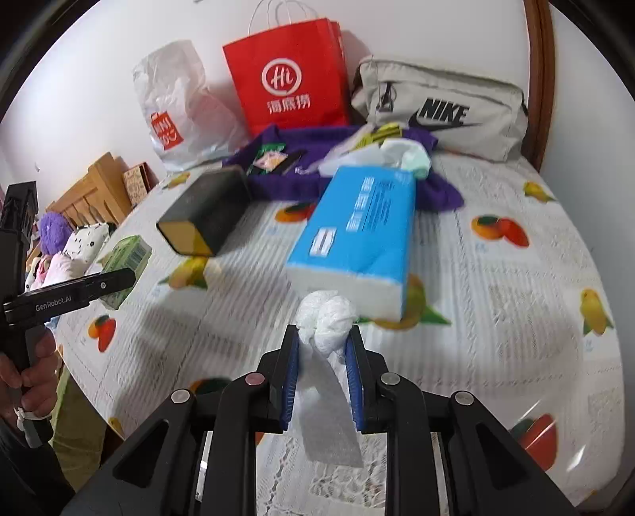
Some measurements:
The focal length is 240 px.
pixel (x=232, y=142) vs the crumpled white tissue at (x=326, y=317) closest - the crumpled white tissue at (x=326, y=317)
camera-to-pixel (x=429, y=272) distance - 22cm
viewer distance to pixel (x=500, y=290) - 19cm
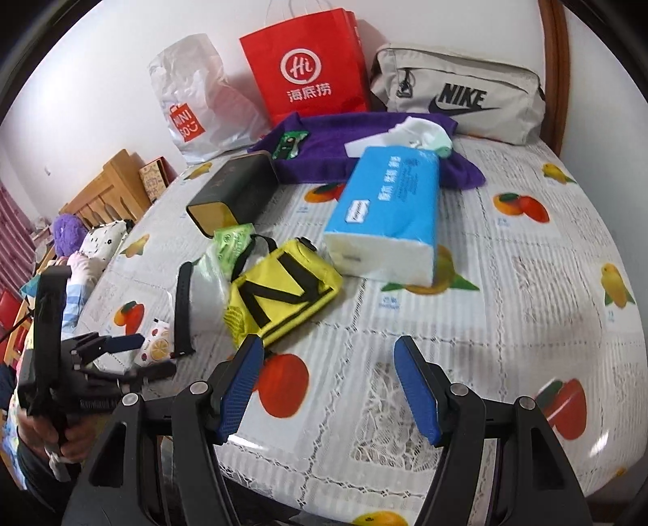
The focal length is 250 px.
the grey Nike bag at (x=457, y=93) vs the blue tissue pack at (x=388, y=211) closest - the blue tissue pack
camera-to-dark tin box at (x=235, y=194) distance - 27cm
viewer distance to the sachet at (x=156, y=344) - 23cm
